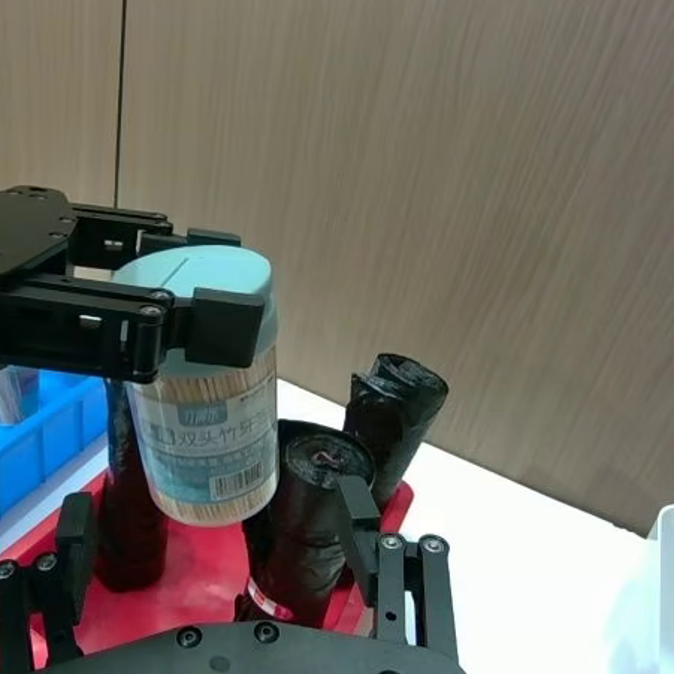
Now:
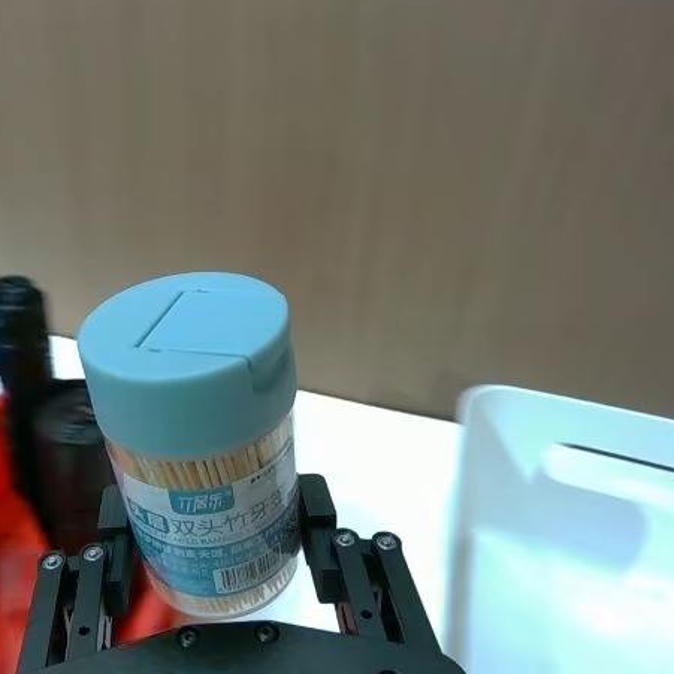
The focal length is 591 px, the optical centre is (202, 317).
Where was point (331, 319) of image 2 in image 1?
[496, 391]
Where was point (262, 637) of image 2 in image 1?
on the gripper
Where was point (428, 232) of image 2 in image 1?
[625, 329]
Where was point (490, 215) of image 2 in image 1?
out of view
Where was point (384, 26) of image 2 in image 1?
[628, 124]
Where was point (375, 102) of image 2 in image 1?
[598, 195]
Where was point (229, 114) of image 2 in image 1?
[439, 180]
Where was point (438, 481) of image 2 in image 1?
[590, 579]
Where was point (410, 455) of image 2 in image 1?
[560, 544]
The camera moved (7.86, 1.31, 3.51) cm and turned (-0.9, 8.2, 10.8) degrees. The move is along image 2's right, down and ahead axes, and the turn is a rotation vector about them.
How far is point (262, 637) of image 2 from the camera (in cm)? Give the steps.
Match in image 1: it moves with the camera, so can't triangulate
Estimated depth ≈ 10.7 cm
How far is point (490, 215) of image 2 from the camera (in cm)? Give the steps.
Match in image 1: out of view, so can't triangulate
Estimated depth ≈ 42.7 cm
